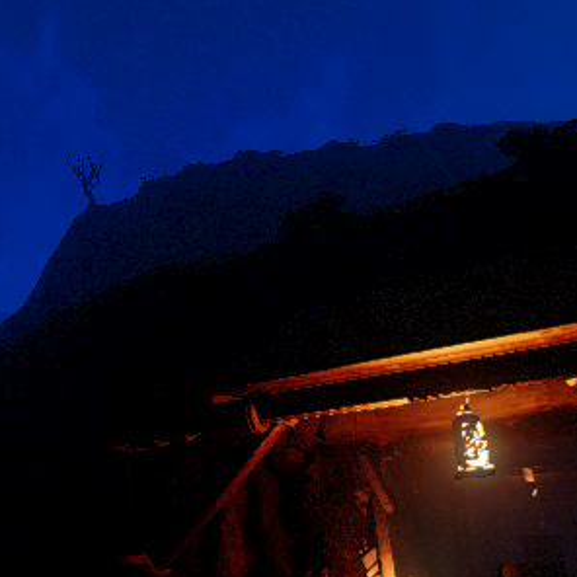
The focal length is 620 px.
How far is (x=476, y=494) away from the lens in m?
25.0

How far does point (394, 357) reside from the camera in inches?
174

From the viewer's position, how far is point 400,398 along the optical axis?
4.09 metres

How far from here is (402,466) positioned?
52.5ft

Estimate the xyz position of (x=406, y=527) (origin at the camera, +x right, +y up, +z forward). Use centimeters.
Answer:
(278, -560, 1424)

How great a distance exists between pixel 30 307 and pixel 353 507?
1270 inches

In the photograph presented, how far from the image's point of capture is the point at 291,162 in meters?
39.6

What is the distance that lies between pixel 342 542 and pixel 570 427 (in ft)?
14.4

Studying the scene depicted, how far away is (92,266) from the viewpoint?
36081mm

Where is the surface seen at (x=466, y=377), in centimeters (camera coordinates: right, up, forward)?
(110, -57, 398)

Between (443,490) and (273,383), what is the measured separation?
16.0m

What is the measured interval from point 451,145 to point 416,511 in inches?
1210

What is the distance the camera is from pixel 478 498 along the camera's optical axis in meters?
24.7

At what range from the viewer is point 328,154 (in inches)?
1586

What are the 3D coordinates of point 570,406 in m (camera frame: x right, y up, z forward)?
(2.52, -1.10, 5.83)

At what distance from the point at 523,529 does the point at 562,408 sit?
28149 millimetres
